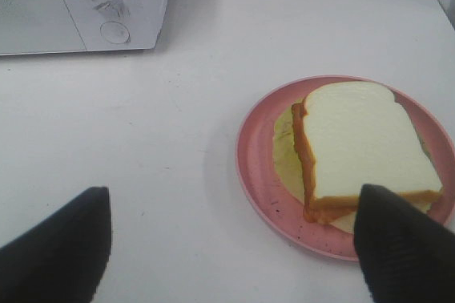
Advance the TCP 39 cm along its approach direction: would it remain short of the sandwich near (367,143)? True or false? False
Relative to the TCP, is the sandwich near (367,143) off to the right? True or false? True
